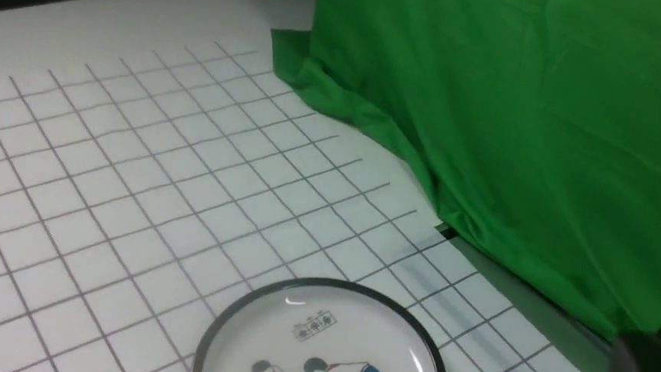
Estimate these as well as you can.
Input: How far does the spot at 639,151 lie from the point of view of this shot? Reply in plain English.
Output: Somewhere near 52.5 cm.
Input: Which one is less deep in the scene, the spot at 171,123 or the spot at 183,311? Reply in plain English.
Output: The spot at 183,311 sits closer.
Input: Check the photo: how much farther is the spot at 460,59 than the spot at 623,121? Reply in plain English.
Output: I'd say 13.8 cm.
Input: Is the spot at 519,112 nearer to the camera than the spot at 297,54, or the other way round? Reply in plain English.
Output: The spot at 519,112, it seems.
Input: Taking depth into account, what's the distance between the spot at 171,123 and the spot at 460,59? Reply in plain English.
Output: ~31.3 cm
